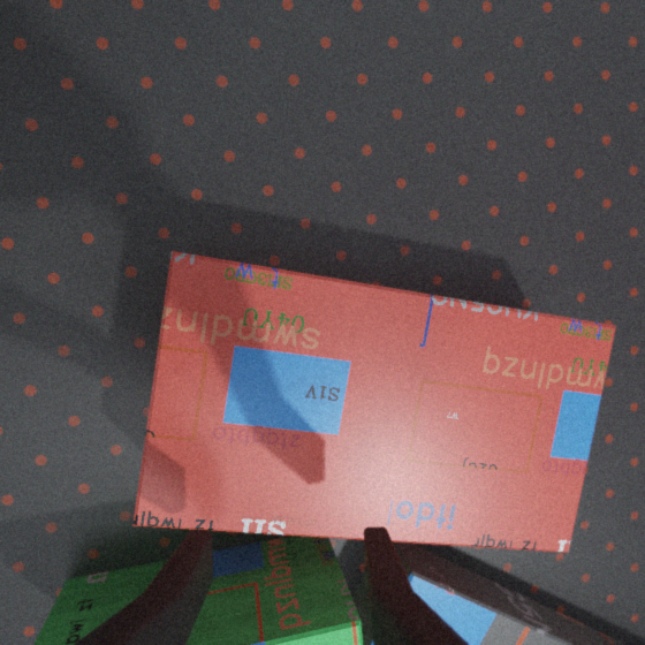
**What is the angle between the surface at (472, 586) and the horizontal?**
90 degrees

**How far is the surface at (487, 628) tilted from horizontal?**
0 degrees

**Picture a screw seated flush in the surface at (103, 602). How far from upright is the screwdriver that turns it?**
90 degrees

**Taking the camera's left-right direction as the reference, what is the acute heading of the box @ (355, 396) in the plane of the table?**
10 degrees

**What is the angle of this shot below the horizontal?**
77 degrees

